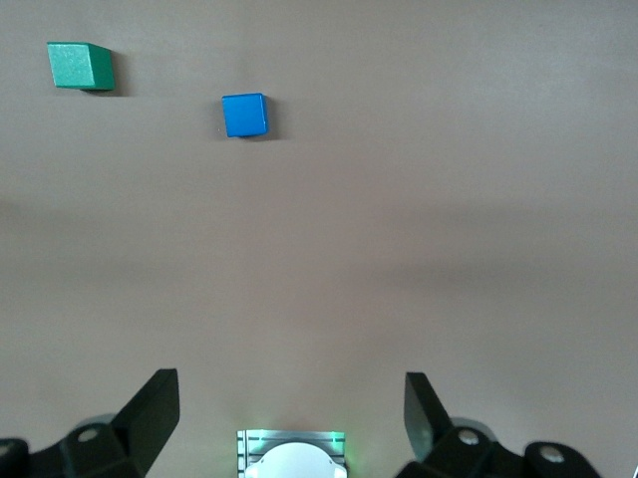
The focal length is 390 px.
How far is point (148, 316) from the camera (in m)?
0.604
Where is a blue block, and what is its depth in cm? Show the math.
Location: (244, 110)
Edge pixels: (224, 117), (266, 112)
Size in pixels = √((266 - 224)² + (117 - 112)²) = 42 px
Physical size ≈ 5.1 cm
Distance from the camera = focal length × physical size / size in pixels = 390 × 5.1 / 42 = 47.4 cm
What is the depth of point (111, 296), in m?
0.592
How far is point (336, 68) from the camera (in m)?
0.501
